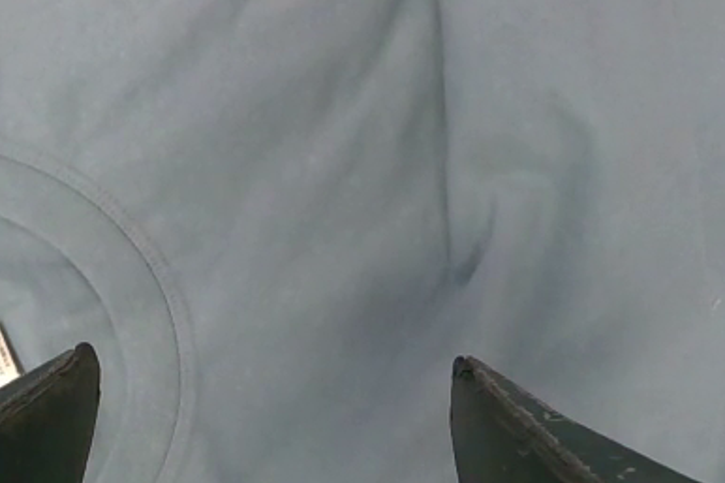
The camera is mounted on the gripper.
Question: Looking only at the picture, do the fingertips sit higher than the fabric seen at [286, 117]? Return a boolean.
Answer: false

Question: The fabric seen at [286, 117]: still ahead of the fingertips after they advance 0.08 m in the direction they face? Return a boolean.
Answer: true

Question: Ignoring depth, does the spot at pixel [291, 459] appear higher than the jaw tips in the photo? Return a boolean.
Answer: false

